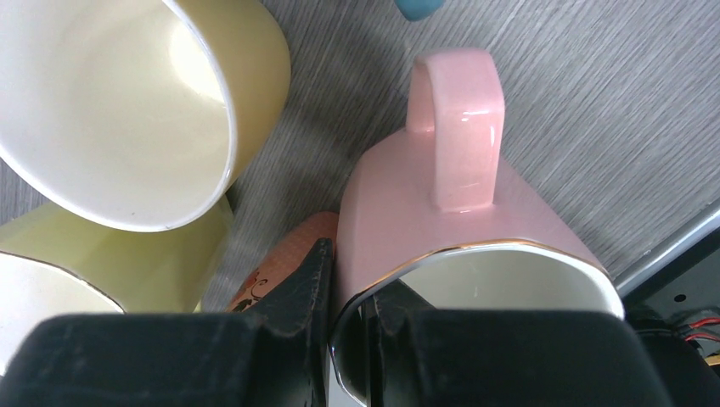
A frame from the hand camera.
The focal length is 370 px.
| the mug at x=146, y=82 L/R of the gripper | left |
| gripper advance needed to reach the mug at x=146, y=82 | 66 millimetres |
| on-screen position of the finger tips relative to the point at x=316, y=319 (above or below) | above |
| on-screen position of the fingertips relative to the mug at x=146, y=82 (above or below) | below |
